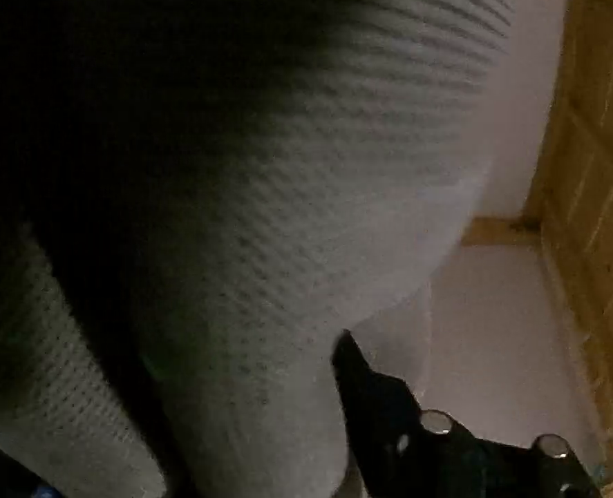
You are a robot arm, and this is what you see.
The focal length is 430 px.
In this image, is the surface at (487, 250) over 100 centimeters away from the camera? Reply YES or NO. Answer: YES
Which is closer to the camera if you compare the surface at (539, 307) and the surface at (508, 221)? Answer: the surface at (539, 307)
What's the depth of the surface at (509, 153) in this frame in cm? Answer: about 149 centimeters
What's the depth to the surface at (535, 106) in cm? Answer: about 134 centimeters
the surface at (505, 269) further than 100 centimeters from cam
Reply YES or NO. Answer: YES
